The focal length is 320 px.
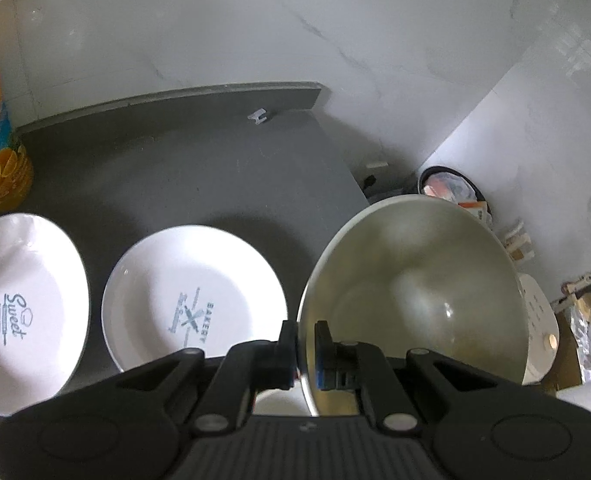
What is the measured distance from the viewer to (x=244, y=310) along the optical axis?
1.031 ft

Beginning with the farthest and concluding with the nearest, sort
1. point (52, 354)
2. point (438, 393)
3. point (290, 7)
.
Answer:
point (290, 7) > point (52, 354) > point (438, 393)

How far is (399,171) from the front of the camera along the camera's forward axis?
37.17 inches

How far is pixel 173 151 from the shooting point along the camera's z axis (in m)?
0.39

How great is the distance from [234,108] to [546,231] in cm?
78.6

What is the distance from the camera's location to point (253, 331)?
1.001 feet

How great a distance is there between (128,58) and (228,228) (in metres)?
0.24

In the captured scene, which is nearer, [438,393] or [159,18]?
[438,393]

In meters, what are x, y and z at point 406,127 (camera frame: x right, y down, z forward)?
(0.266, -0.274, 0.720)

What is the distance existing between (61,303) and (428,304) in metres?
0.33

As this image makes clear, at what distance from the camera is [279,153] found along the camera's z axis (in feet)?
1.45

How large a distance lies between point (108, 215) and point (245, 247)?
16.5cm

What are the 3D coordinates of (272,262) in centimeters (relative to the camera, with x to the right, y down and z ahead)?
(-2.6, 2.5, 36.1)

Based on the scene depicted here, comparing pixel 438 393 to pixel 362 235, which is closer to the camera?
pixel 438 393

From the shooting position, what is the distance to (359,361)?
9.0 cm

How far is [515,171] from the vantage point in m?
0.70

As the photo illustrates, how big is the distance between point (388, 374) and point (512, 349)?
144 mm

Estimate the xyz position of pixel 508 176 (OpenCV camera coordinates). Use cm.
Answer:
(56.7, -17.7, 72.1)

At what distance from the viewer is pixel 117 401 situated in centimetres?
6.0

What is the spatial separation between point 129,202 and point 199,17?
0.748 feet

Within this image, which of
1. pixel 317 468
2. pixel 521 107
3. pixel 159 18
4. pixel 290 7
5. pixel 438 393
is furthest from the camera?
pixel 521 107

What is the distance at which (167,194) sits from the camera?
35.8cm

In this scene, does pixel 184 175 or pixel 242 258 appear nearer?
pixel 242 258
